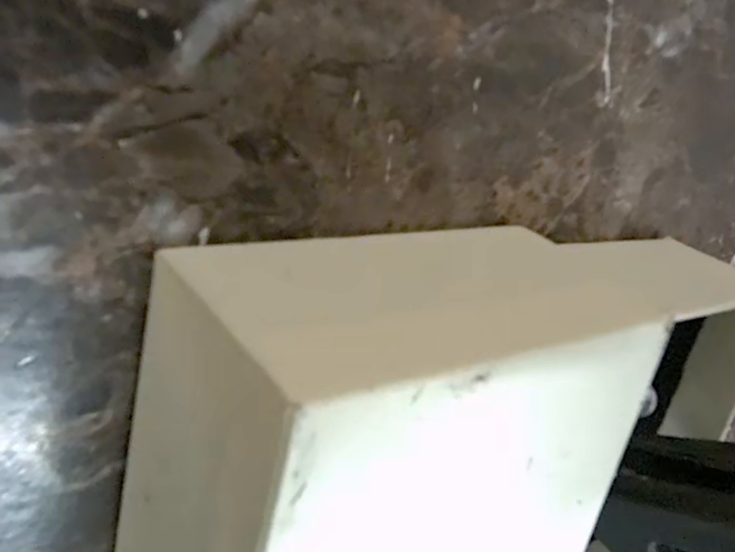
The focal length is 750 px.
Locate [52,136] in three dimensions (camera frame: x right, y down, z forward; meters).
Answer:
(-0.038, -0.016, 0.090)

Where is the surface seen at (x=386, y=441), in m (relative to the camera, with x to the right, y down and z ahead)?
(0.002, 0.018, 0.092)

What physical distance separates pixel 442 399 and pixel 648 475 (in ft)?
0.30

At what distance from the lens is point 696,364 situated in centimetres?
19.3

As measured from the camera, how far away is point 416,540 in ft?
0.34

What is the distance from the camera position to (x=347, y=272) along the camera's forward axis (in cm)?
11.4

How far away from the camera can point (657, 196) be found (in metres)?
0.19

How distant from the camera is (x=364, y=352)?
0.09 m

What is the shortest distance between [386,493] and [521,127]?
76 millimetres

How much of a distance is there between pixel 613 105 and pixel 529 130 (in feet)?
0.09

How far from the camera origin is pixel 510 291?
12.1cm

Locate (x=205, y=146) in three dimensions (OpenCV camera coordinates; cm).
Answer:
(-2.3, -1.7, 10.3)

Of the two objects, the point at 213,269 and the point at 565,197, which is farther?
the point at 565,197

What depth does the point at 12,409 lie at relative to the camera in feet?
0.33

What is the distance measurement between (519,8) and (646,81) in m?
0.05

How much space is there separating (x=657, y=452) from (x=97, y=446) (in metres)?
0.12

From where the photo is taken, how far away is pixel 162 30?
93 millimetres

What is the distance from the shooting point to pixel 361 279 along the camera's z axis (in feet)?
0.37
